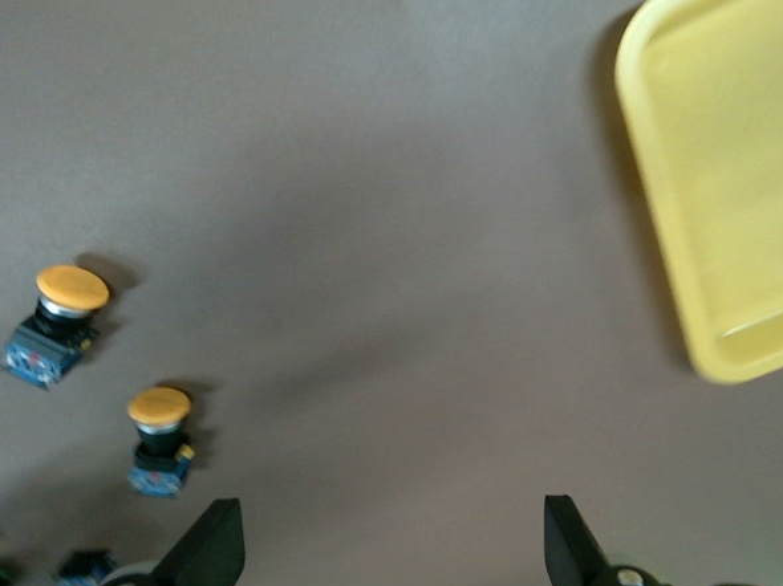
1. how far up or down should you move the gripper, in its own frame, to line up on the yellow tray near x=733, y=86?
Up: 18.5 centimetres
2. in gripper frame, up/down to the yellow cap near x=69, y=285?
Up: 6.3 centimetres
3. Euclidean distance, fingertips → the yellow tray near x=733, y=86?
About 32.1 centimetres
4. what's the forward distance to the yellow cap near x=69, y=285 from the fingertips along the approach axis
About 16.0 centimetres
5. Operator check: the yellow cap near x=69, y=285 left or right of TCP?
Left
